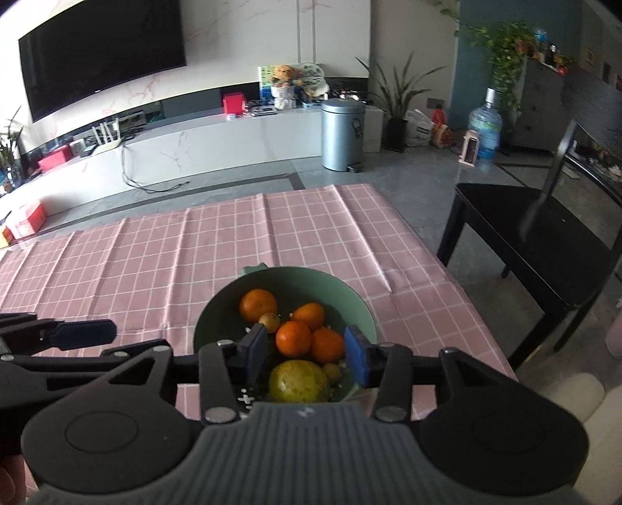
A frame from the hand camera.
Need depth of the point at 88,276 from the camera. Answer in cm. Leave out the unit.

48.1

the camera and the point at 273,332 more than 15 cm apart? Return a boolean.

true

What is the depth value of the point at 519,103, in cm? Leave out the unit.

170.6

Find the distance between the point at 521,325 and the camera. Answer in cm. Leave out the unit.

84.1

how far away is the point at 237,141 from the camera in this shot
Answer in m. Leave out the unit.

1.636

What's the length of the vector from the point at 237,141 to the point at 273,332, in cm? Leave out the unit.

158.0

